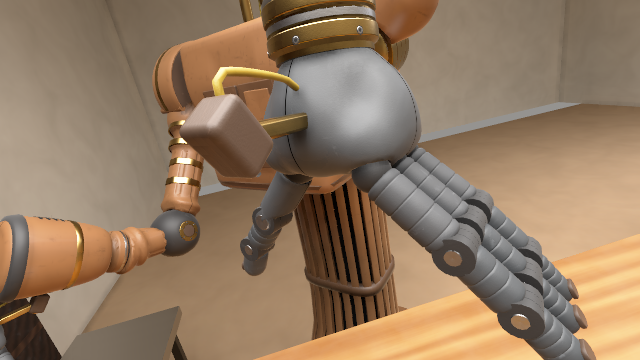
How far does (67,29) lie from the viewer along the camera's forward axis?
2.636 metres

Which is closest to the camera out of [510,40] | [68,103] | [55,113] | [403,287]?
[403,287]

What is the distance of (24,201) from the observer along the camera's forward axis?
174.4 cm

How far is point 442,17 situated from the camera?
4.492m

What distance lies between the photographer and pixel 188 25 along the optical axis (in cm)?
384.8

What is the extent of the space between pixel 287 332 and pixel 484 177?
237.6 cm

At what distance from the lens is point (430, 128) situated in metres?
4.961

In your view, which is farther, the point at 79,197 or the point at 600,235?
the point at 79,197

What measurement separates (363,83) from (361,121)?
2.0 centimetres

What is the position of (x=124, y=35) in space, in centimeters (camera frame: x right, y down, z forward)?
(-235.1, -173.7, 373.6)

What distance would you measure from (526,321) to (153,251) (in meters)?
0.623

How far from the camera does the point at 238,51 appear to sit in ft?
1.826

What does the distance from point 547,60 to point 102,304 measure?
21.661ft

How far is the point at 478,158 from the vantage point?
138.15 inches

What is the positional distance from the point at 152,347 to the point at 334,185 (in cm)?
93.7

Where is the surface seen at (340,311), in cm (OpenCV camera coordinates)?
(6.1, 39.4, 93.2)

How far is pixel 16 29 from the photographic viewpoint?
2.021 metres

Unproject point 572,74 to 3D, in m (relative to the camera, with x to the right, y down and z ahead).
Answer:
(4.060, -1.696, 4.997)

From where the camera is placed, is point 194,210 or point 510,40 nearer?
point 194,210

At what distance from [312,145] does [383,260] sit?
2.659 ft

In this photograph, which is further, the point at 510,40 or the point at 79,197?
the point at 510,40

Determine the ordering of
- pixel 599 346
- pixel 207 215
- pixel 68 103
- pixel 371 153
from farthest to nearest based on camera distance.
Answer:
1. pixel 207 215
2. pixel 68 103
3. pixel 599 346
4. pixel 371 153

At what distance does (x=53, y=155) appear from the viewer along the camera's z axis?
2.075 meters
